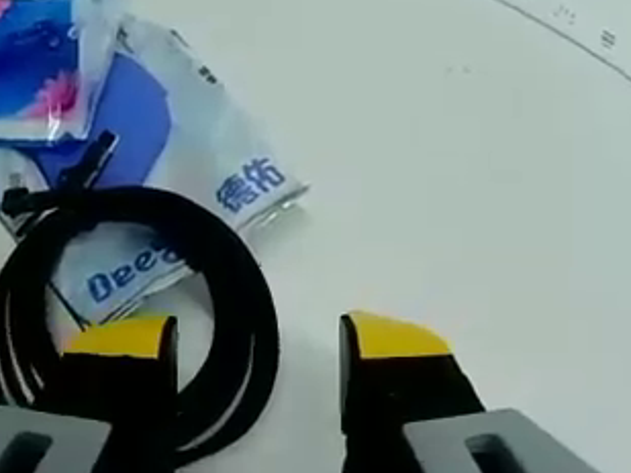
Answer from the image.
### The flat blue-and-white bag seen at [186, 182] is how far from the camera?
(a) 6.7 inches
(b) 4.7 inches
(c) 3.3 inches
(a) 6.7 inches

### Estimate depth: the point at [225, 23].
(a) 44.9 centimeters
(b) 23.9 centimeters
(b) 23.9 centimeters

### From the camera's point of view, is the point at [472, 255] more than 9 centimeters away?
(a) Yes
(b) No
(a) Yes

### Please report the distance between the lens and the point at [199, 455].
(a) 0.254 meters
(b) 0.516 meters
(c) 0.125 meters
(c) 0.125 meters

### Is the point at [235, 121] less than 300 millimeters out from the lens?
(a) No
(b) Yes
(b) Yes

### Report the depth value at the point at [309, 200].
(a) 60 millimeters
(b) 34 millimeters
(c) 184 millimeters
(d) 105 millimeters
(c) 184 millimeters

